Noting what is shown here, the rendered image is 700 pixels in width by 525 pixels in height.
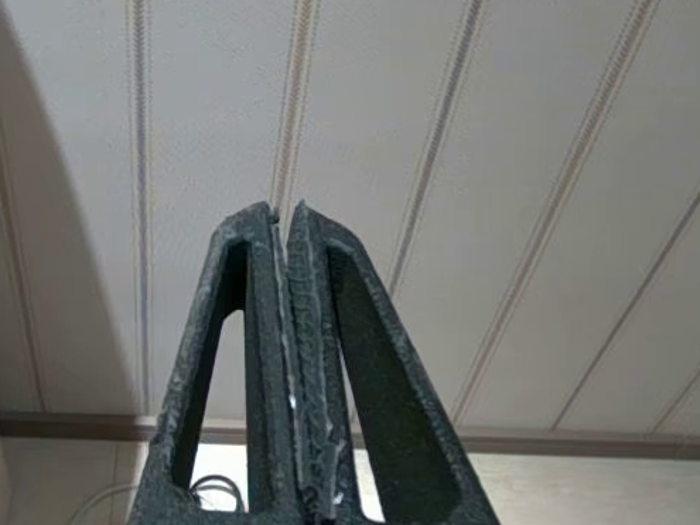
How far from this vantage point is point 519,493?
1117 millimetres

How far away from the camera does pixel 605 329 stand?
36.57 inches

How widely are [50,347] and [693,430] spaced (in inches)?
28.64

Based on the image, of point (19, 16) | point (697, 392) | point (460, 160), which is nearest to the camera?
point (19, 16)

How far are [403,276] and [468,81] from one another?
0.24 m

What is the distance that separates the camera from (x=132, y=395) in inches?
41.05

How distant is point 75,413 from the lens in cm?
108.1

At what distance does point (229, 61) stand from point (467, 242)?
280 mm

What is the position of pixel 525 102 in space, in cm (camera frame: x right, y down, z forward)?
(12.5, -11.9, 70.4)

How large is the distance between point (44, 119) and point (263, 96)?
0.596 ft

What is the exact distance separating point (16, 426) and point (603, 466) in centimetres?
72.5

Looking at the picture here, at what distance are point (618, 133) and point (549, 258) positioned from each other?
15.1 centimetres

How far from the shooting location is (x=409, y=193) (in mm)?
780

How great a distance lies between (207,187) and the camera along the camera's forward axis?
777 mm

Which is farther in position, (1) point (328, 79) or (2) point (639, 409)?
(2) point (639, 409)

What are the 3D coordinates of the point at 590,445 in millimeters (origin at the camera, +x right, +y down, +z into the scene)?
(273, 215, 1116)

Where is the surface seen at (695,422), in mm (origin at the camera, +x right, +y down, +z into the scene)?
(371, 177, 1066)

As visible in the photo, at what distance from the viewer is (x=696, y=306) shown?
89.7cm

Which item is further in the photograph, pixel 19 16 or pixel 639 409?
pixel 639 409

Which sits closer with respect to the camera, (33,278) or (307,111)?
(307,111)

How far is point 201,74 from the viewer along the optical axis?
680 mm

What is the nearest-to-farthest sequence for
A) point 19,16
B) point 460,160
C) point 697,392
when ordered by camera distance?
point 19,16 < point 460,160 < point 697,392

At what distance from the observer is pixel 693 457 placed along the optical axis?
3.777 feet
